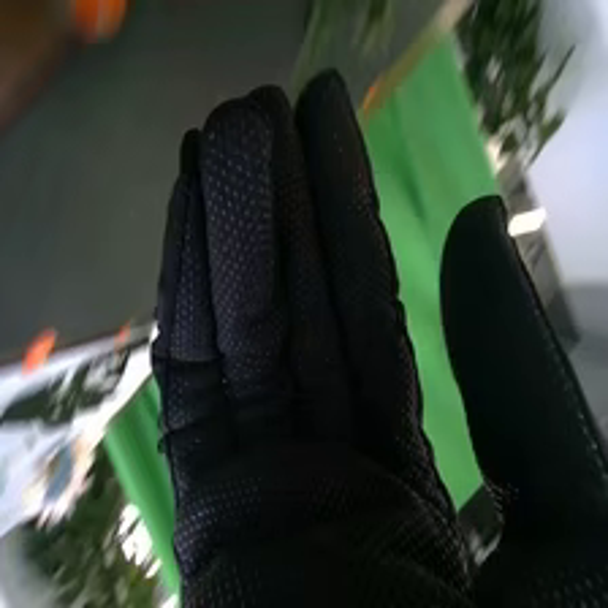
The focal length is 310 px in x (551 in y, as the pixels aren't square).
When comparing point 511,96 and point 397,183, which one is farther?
point 511,96

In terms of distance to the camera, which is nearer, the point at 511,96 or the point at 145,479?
the point at 145,479

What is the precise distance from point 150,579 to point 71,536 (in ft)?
2.142

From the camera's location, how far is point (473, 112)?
1343mm

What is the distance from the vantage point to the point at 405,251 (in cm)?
131.8

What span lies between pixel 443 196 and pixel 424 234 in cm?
12.2

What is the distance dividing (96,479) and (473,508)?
3.060m

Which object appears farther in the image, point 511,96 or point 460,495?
point 511,96

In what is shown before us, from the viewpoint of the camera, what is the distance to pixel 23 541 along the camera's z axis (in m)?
2.151

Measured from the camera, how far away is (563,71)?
7.296 feet

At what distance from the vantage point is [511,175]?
2.655 m

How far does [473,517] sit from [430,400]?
1536 mm

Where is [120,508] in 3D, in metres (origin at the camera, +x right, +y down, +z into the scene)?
(-1.563, 0.978, 2.555)

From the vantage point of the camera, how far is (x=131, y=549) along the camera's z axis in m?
2.596

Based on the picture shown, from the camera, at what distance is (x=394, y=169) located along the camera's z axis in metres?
1.283

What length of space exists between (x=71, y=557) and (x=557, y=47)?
4.161 meters

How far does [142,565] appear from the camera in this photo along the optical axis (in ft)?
8.636

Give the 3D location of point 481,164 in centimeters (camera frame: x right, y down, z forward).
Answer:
(77.3, -34.3, 134.7)

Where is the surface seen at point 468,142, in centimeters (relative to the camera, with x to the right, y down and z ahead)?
(70.5, -39.3, 133.2)

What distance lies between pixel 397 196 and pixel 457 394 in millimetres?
575

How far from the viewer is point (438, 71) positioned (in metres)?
1.309
